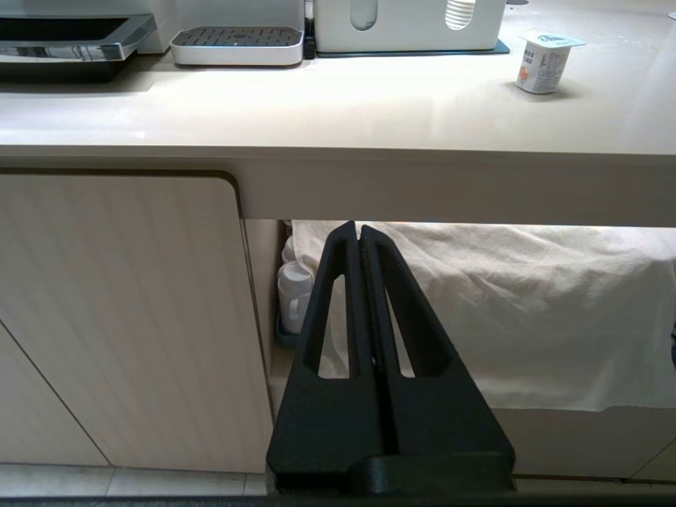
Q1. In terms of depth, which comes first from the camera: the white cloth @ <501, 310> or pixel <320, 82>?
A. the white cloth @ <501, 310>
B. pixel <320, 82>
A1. B. pixel <320, 82>

